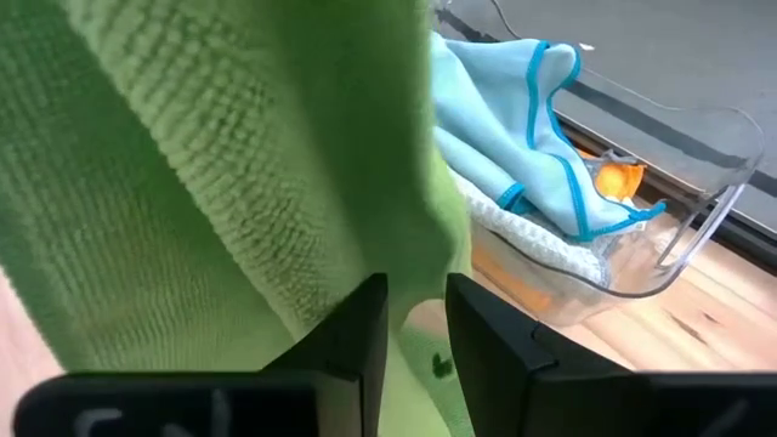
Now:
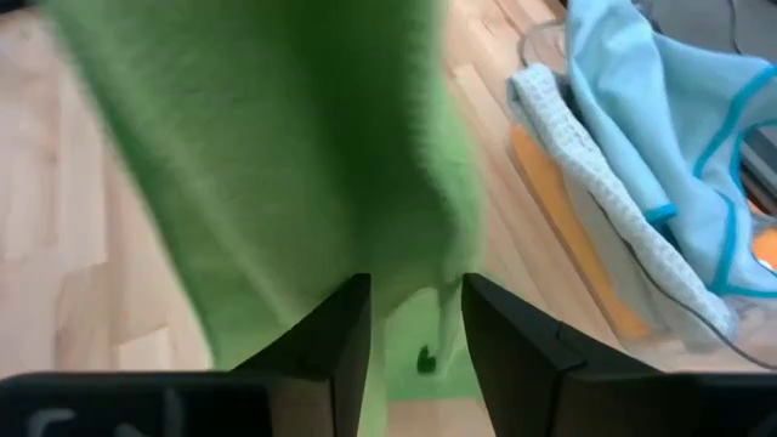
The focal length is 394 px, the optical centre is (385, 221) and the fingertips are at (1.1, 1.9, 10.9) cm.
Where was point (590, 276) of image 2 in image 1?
[484, 268]
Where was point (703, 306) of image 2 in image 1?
[573, 264]
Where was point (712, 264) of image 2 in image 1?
[573, 217]
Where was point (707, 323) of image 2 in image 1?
[582, 279]
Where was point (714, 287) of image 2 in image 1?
[582, 237]
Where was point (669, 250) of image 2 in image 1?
[528, 226]
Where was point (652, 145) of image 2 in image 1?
[481, 136]
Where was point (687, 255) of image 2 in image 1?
[552, 218]
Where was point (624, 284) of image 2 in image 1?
[511, 265]
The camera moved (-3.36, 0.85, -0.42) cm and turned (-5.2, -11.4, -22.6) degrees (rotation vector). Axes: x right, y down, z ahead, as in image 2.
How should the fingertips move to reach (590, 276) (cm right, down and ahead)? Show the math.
Same point in image 1: (484, 268)
Lens distortion: small
Without the rotation = (484, 268) rotated by (5.2, 11.4, 22.6) degrees = (548, 287)
Parallax in x = 548 − 590 = -42 px
Pixels from centre = 548 − 385 = 163 px
Depth = (focal length × move right − pixels from centre × move ahead) ÷ parallax = (394 × (-3.36) − 163 × (-0.42)) ÷ (-42) = (-1323.84 − (-68.46)) ÷ (-42) = -1255.38 ÷ (-42) = 29.9 cm
Right of the camera ≈ 15.8 cm
Down from the camera ≈ 4.2 cm
From the fingertips = (right, down, depth) − fingertips = (15.8, 4.2, 29.9) − (1.1, 1.9, 10.9) = (14.7, 2.3, 19.0) cm
Between the fingers? no
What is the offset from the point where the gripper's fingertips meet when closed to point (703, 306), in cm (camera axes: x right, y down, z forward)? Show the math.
Same point in image 1: (573, 264)
Lens distortion: small
Without the rotation = (573, 264) rotated by (5.2, 11.4, 22.6) degrees = (646, 324)
Parallax in x = 646 − 703 = -57 px
Pixels from centre = 646 − 385 = 261 px
Depth = (focal length × move right − pixels from centre × move ahead) ÷ parallax = (394 × (-3.36) − 261 × (-0.42)) ÷ (-57) = (-1323.84 − (-109.62)) ÷ (-57) = -1214.22 ÷ (-57) = 21.3 cm
Right of the camera ≈ 17.5 cm
Down from the camera ≈ 4.7 cm
From the fingertips = (right, down, depth) − fingertips = (17.5, 4.7, 21.3) − (1.1, 1.9, 10.9) = (16.4, 2.8, 10.4) cm
Between the fingers? no
